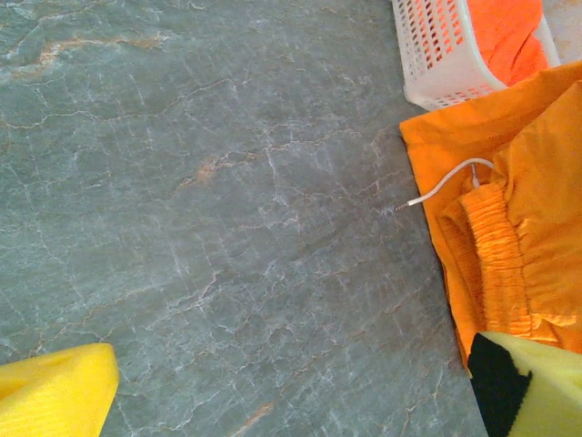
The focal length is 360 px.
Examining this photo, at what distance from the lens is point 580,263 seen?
11.83 inches

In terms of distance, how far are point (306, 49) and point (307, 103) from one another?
64 mm

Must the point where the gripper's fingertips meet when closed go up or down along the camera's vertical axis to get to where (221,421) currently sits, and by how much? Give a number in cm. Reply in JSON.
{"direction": "down", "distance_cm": 9.0}

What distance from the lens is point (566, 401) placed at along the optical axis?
0.062 m

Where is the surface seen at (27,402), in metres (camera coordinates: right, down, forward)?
(-0.048, 0.034, 0.065)

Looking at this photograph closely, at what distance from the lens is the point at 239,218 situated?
0.263m

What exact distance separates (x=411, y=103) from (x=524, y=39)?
0.295m

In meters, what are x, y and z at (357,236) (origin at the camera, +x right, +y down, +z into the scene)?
(0.067, 0.016, 0.338)

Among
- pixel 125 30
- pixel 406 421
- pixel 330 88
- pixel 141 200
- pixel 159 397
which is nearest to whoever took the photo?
pixel 159 397

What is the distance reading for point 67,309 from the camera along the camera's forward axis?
0.609 ft

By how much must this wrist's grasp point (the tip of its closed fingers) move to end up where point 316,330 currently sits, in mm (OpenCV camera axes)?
(22, 53, 188)

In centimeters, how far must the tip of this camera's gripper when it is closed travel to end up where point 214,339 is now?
15.0

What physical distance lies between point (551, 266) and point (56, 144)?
1.302 feet

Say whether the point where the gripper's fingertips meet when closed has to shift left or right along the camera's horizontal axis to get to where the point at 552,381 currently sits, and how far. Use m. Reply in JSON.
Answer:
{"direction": "right", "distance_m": 0.048}

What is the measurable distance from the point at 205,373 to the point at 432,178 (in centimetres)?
32.6

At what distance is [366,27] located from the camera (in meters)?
0.442

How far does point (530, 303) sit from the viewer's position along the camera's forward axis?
33.5 cm

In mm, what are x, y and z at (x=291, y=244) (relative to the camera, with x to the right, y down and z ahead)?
(4, 20, 287)

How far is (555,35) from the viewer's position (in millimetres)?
627

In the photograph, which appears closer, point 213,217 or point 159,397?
point 159,397

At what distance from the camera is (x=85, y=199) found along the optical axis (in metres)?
0.203

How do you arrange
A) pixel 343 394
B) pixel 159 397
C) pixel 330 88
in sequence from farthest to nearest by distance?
pixel 330 88 > pixel 343 394 > pixel 159 397

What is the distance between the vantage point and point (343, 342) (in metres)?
0.296

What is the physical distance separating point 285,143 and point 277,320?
0.482 ft

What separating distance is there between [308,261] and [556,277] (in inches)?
8.89

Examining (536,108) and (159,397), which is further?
(536,108)

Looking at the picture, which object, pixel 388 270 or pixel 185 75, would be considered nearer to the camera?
pixel 185 75
